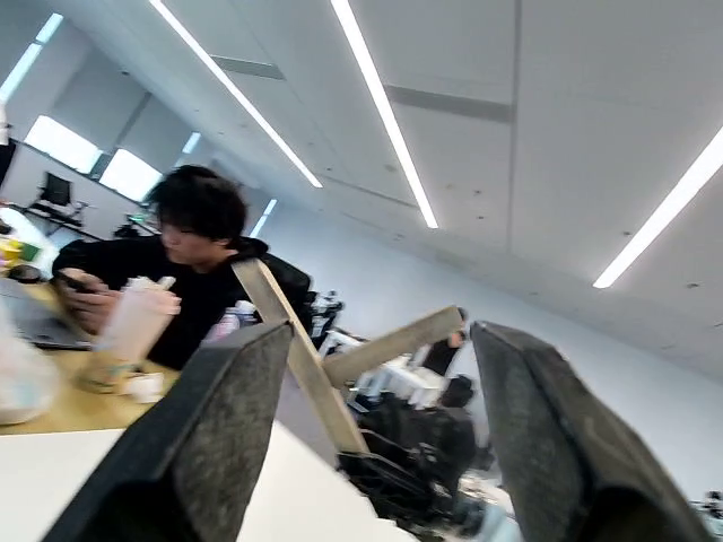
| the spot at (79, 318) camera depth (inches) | 29 |
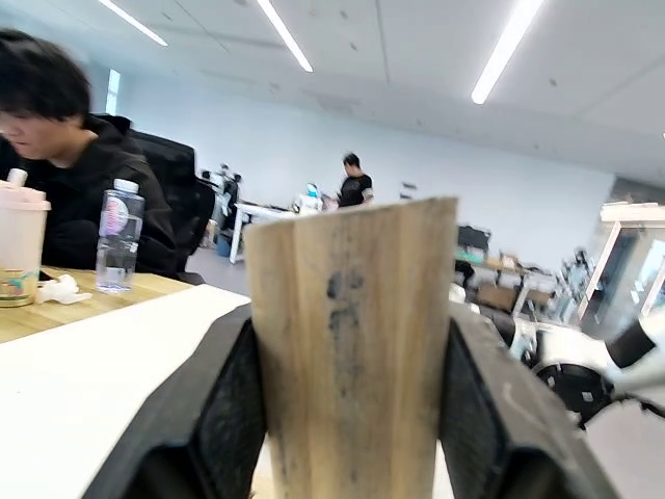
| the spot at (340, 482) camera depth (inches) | 3 |
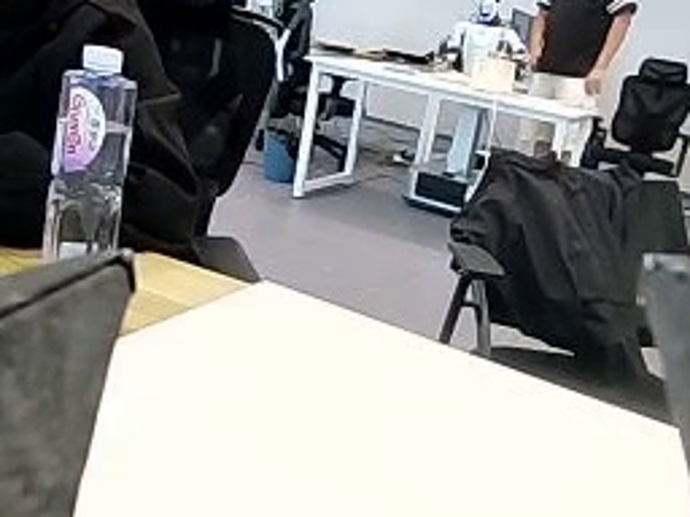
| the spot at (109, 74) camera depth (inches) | 27 |
